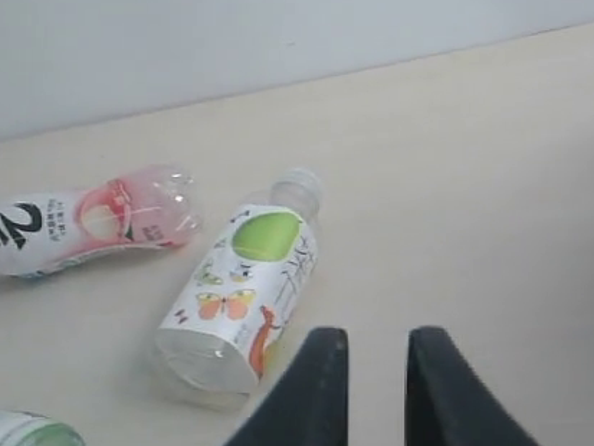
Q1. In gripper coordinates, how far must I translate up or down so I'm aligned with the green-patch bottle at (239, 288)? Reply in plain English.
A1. You'd move 14.3 cm down.

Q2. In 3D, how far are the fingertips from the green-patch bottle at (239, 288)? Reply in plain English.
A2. I'd put it at 33.6 cm.

